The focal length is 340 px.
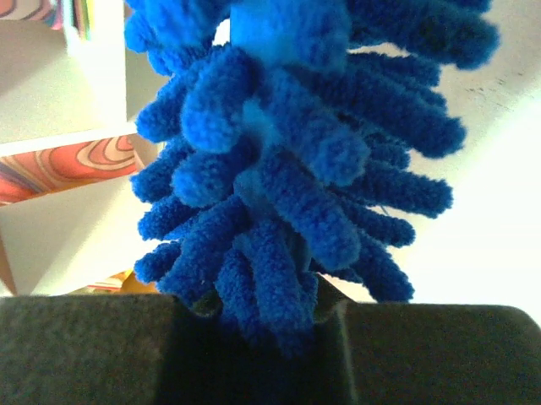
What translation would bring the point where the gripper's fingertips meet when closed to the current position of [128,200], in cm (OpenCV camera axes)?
(-21.0, -2.6, 35.3)

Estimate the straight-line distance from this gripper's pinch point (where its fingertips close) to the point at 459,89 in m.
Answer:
0.124

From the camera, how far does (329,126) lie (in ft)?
0.215

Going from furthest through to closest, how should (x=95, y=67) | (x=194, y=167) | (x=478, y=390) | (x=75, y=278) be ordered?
(x=75, y=278), (x=95, y=67), (x=194, y=167), (x=478, y=390)

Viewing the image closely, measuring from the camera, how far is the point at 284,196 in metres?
0.075

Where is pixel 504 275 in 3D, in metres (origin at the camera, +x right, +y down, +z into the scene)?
(0.124, 0.037, 0.176)

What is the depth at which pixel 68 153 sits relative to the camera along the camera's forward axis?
66.7 cm

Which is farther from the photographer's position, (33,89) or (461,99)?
(33,89)

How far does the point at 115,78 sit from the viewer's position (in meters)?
0.227

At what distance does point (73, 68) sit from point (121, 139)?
18.06 inches

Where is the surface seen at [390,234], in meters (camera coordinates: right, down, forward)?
(0.039, 0.009, 0.108)

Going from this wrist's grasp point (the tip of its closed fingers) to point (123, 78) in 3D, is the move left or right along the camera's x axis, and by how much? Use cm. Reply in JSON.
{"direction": "left", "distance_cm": 10.0}

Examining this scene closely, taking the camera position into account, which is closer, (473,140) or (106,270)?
(473,140)

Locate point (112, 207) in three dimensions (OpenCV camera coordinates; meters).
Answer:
(-0.230, 0.001, 0.487)

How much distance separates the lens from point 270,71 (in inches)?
2.89

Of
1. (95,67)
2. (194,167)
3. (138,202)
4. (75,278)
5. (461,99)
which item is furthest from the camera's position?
(138,202)

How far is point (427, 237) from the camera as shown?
20.6 centimetres

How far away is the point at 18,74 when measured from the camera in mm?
258

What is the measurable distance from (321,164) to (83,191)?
0.509 m

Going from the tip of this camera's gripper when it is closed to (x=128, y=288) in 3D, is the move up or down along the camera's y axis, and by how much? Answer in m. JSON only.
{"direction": "down", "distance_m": 0.158}

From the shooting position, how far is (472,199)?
178 millimetres

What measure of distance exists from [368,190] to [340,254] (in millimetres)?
31

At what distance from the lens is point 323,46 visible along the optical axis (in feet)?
0.230

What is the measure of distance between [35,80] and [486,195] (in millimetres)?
322

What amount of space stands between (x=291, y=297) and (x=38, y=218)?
1.595 feet

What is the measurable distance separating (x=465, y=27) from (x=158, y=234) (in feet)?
0.308

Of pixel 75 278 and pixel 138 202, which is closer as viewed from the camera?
pixel 75 278
